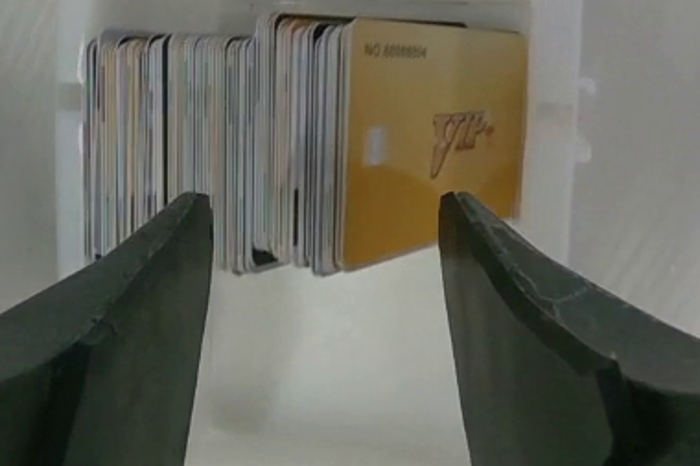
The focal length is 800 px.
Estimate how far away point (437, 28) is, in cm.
17.5
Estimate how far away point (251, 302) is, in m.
0.265
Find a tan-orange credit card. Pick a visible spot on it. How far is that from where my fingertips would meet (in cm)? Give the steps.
Where the fingertips would meet: at (322, 207), depth ~ 15.0 cm
Tan-orange credit card: at (435, 85), depth ~ 17.5 cm
Forward = object depth - fingertip depth = 17.5 - 15.0 = 2.5 cm
Right of the fingertips ~ 2.4 cm
Down from the fingertips ~ -2.4 cm
Distance = sqrt(forward**2 + right**2 + down**2) = sqrt(2.5**2 + 2.4**2 + (-2.4)**2) = 4.2 cm
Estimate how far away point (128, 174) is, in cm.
18.5
